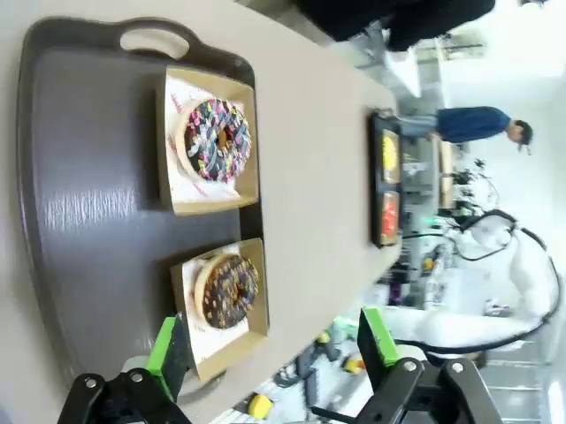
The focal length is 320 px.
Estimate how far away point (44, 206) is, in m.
0.214
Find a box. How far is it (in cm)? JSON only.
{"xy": [217, 349], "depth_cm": 36.8}
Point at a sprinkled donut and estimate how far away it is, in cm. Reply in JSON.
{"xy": [226, 282], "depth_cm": 34.5}
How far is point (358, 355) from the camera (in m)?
1.123
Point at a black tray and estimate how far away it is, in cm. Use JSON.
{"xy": [104, 243], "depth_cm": 26.2}
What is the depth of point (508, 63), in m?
2.881
